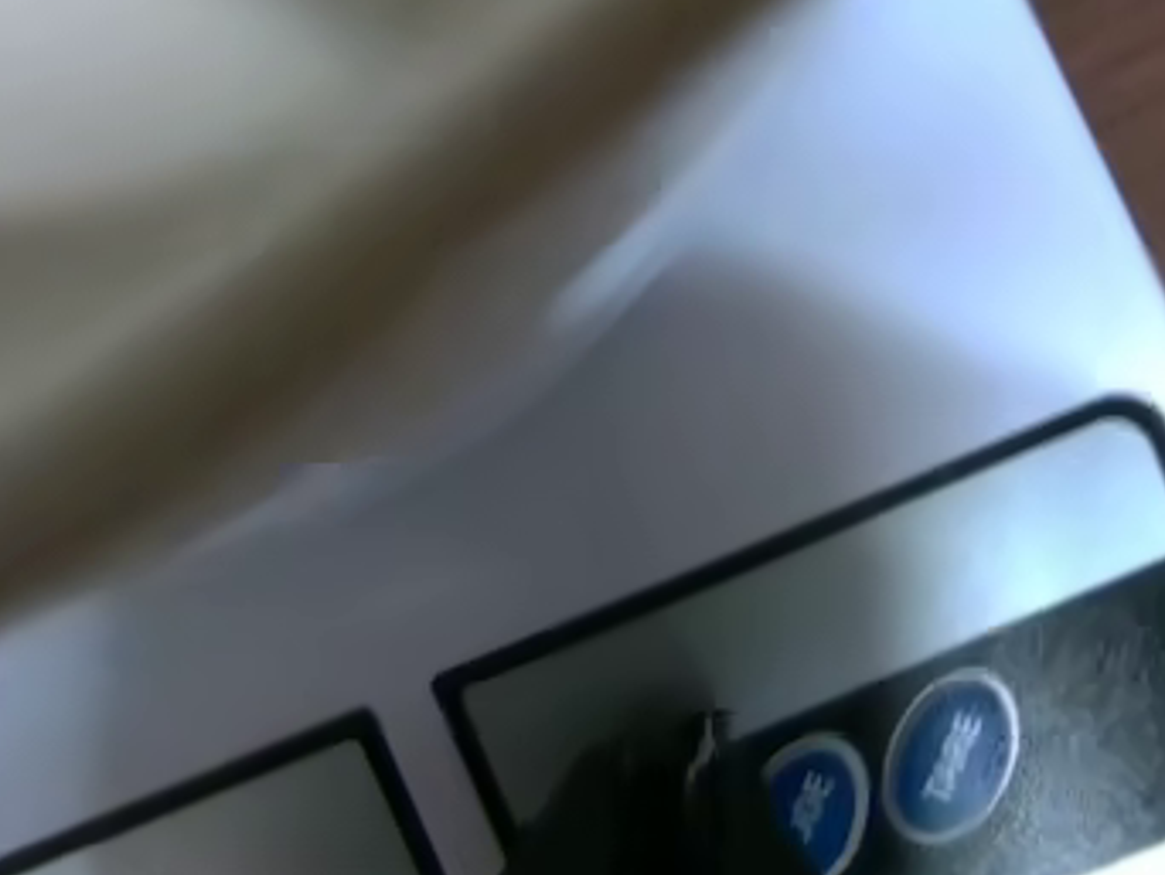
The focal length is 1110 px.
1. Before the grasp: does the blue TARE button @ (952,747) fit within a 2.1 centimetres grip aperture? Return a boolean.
True
